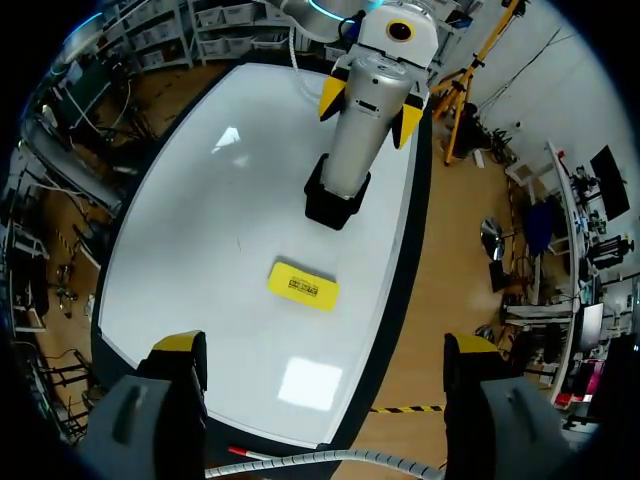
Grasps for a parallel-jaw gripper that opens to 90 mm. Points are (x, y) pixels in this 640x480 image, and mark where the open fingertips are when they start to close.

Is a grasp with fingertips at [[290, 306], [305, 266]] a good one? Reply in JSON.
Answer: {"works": true}

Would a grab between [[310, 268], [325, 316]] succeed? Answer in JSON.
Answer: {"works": true}

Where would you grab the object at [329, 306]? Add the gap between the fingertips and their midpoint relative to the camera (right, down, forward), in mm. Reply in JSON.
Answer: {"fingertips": [[295, 307], [310, 268]], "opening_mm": 68, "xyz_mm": [-36, 70, 338]}

